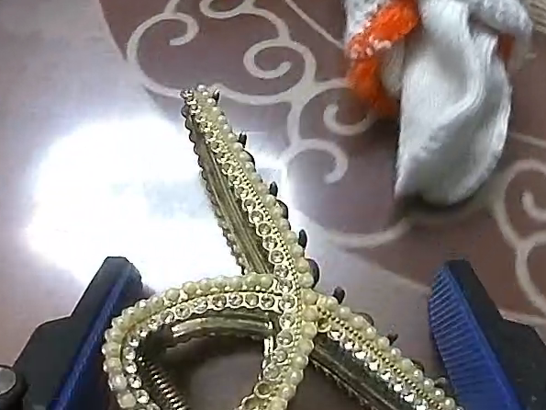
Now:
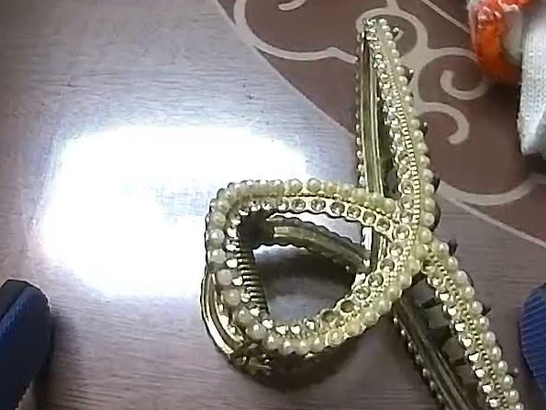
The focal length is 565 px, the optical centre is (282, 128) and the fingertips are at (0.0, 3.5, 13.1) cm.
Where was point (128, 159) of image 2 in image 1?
[27, 204]
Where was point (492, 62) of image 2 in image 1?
[372, 98]
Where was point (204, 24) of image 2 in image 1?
[102, 62]
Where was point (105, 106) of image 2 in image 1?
[9, 152]
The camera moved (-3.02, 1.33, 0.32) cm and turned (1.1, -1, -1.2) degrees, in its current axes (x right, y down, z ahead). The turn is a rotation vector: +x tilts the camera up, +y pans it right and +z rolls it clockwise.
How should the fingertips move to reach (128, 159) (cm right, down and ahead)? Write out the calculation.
Match in image 1: (27, 204)
Lens distortion: too large to triangulate
Depth: about 14.3 cm
Right of the camera = (x - centre x) * depth / focal length = (128 - 282) * 14.3 / 565 = -3.9 cm
Down from the camera = (y - centre y) * depth / focal length = (159 - 128) * 14.3 / 565 = 0.8 cm
Offset = (right, down, depth) - fingertips = (-3.9, 0.8, 14.3) - (0.0, 3.5, 13.1) = (-3.9, -2.7, 1.2) cm
If I closed now, would that point be between the fingertips? no
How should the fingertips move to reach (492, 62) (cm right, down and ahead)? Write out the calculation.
Match in image 1: (372, 98)
Lens distortion: too large to triangulate
Depth: about 14.1 cm
Right of the camera: about 5.5 cm
Down from the camera: about -1.7 cm
Offset = (right, down, depth) - fingertips = (5.5, -1.7, 14.1) - (0.0, 3.5, 13.1) = (5.5, -5.2, 1.0) cm
If I closed now, would that point be between the fingertips? no
